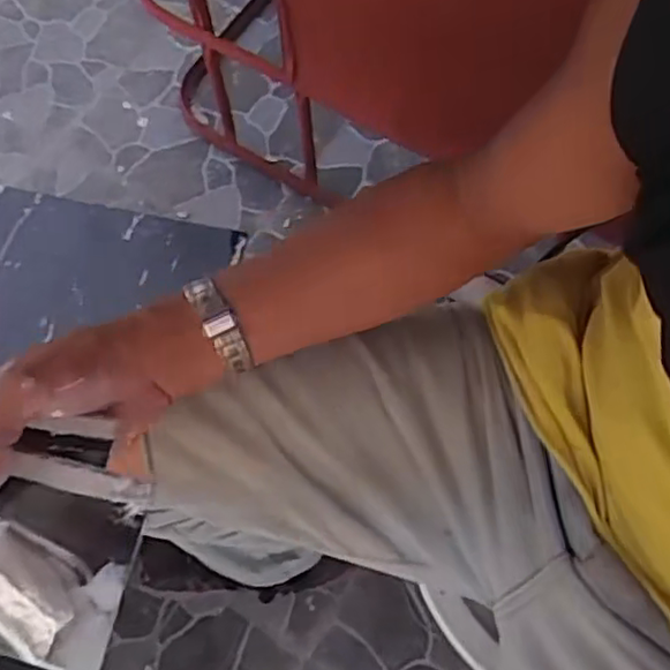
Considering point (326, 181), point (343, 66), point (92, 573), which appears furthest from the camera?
point (326, 181)

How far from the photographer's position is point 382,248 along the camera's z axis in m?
0.435

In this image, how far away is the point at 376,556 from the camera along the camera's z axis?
1.669ft

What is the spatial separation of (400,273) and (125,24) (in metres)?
1.012

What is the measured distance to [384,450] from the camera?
19.80 inches

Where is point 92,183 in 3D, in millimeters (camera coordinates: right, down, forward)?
(-369, -231, 1085)

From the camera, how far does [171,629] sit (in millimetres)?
869

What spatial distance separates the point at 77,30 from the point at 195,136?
0.334 m

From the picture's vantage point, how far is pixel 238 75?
1.176m

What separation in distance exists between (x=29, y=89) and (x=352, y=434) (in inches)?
39.06

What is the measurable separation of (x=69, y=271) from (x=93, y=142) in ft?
1.286

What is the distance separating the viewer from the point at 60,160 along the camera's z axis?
1143 mm

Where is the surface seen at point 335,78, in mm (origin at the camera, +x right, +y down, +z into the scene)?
(0, -269, 738)

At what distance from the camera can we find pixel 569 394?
0.444m

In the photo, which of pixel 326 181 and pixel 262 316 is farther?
pixel 326 181

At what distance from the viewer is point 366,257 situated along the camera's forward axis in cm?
43.7

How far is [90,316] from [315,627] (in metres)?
0.457

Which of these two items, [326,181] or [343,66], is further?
[326,181]

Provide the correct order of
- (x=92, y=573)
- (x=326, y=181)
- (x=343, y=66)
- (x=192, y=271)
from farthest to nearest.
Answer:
1. (x=326, y=181)
2. (x=192, y=271)
3. (x=343, y=66)
4. (x=92, y=573)

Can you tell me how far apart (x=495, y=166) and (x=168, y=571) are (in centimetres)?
62.5

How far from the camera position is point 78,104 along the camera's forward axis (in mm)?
1173

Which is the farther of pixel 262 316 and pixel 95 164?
pixel 95 164

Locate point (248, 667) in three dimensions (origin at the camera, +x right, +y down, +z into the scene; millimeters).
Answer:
(-101, 389, 842)
